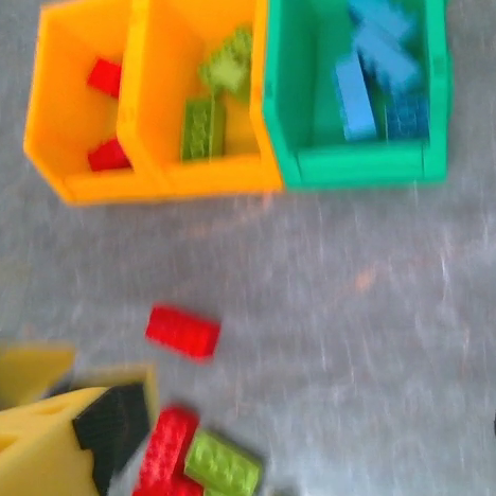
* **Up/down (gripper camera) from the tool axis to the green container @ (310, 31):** up
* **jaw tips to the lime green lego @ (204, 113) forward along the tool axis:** 12.7 inches
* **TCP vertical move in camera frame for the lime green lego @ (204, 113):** up
